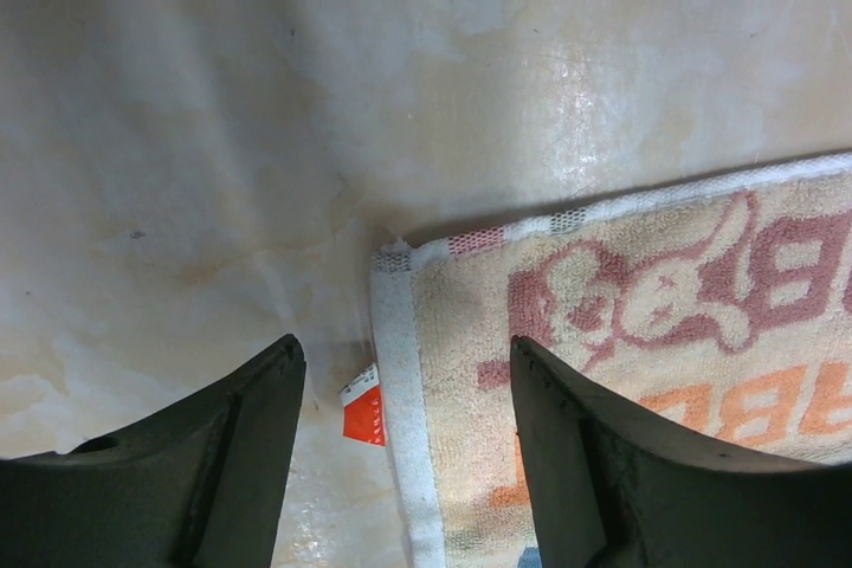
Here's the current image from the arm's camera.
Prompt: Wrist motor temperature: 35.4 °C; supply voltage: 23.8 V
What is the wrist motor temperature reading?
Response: 35.4 °C

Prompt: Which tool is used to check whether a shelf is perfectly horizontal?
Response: A spirit level

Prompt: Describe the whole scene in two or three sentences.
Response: A beige towel with a white hem, a cartoon animal and blocky pink and orange lettering lies on a shiny, marbled cream surface. A small orange-red and white piece sticks out from its left edge. Two dark gripper fingers reach in from the bottom of the view.

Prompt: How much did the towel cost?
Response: Can't tell from the photo.

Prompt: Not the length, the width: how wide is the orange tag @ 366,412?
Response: Around 1.3 cm across.

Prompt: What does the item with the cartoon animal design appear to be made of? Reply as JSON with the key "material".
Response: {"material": "terry cloth fabric"}

